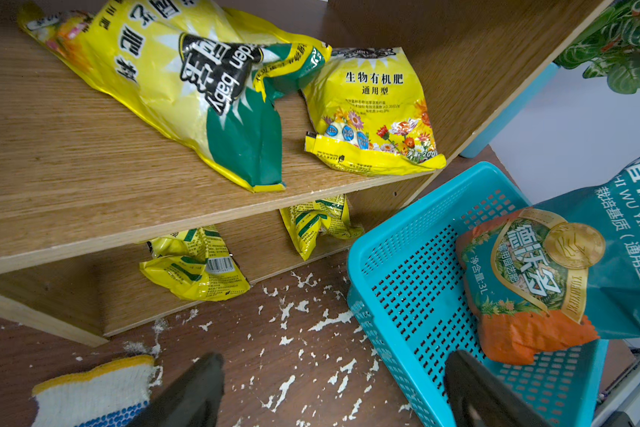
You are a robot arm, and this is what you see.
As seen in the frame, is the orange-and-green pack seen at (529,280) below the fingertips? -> no
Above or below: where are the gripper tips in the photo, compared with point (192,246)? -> below
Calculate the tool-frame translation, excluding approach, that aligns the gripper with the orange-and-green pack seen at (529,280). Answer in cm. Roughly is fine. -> 24 right and 11 down
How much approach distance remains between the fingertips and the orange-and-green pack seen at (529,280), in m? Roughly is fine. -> 0.18
